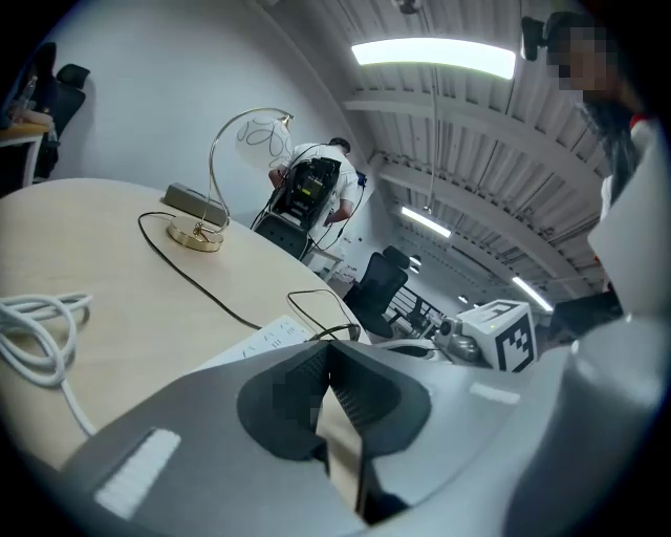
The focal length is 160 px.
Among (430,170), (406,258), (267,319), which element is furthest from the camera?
(430,170)

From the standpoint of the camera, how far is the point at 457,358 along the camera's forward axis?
0.12m

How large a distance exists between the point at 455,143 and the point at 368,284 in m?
2.00

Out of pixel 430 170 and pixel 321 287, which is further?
pixel 430 170

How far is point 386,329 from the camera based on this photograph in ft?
4.00

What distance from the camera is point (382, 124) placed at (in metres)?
1.77

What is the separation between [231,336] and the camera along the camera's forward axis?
0.18 m

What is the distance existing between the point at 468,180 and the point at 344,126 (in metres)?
1.91

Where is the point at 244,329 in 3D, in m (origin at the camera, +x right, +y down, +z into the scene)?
(-0.127, 0.092, 0.201)

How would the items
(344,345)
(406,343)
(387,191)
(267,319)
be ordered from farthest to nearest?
(387,191) → (267,319) → (406,343) → (344,345)

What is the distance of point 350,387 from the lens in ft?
0.26

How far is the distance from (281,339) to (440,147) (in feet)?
8.41

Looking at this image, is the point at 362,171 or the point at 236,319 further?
the point at 362,171

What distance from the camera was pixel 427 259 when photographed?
391.3cm

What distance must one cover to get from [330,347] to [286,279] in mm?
394

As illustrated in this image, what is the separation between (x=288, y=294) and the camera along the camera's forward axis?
39.0 cm

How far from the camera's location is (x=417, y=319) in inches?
112.39

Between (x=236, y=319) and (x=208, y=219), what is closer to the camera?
(x=236, y=319)

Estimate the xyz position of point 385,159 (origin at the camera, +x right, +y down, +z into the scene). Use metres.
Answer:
(0.965, -1.962, 2.522)

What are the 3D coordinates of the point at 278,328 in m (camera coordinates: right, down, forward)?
(-0.078, 0.090, 0.211)

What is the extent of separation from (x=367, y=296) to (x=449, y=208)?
2.61 meters

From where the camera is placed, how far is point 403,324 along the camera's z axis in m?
3.10

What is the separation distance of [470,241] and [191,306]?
14.073 ft
